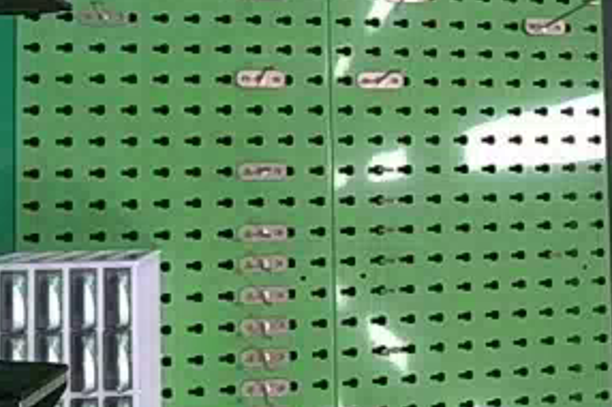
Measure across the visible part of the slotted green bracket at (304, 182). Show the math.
Real size ~ 98.1 cm
Edges: (18, 182), (604, 182)
Size in pixels = 604 - 18 = 586 px
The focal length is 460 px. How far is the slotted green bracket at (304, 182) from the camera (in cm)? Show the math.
Depth = focal length * real size / size in pixels = 460 * 98.1 / 586 = 77.0 cm
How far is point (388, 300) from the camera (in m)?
0.766
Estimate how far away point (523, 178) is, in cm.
79.5
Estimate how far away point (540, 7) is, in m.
0.809
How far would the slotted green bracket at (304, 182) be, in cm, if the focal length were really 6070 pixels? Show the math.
Depth = focal length * real size / size in pixels = 6070 * 98.1 / 586 = 1016.2 cm
